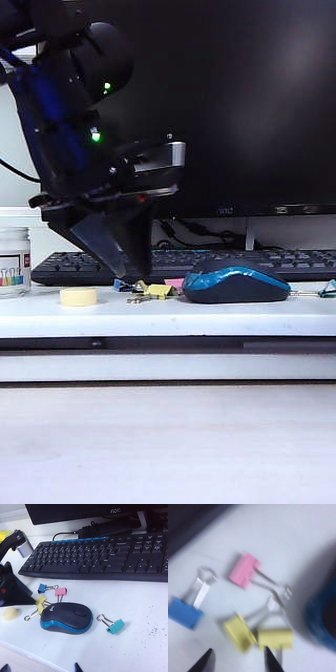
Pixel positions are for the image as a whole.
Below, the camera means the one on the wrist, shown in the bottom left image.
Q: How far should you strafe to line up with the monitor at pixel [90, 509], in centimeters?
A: 7.4 to the right
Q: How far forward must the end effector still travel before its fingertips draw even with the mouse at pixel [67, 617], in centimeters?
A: 17.8
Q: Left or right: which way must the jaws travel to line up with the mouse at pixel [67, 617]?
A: right
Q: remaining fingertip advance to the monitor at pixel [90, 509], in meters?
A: 0.436
